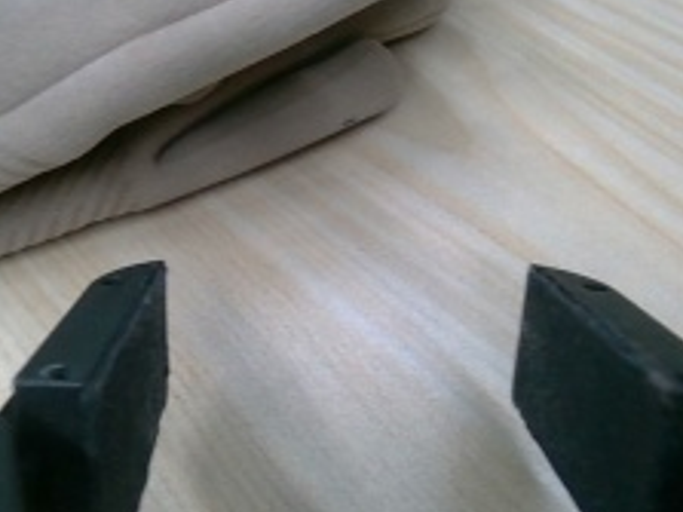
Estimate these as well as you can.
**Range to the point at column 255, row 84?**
149 millimeters

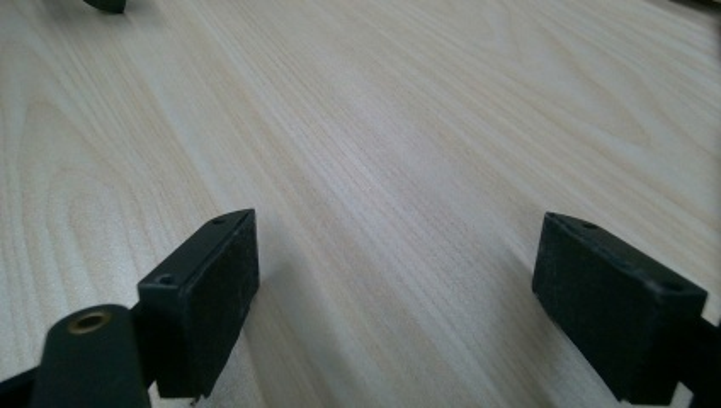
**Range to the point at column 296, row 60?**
149 millimeters

